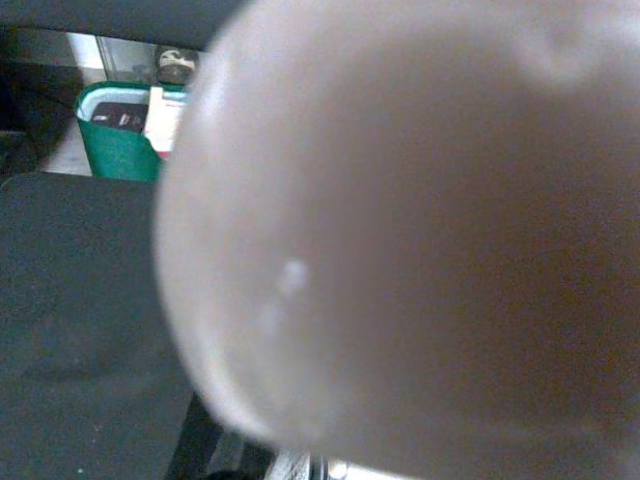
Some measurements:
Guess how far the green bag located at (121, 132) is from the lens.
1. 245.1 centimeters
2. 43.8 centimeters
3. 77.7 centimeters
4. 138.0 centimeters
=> 3
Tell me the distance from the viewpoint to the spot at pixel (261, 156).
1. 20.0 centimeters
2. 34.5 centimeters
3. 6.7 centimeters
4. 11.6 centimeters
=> 4
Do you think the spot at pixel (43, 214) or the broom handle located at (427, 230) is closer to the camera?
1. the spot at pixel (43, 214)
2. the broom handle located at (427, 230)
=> 2
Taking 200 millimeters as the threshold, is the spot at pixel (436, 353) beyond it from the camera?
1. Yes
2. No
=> 2
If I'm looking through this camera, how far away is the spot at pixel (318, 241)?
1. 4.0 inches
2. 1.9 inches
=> 1
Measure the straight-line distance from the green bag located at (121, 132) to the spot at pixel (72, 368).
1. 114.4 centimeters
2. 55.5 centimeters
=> 2
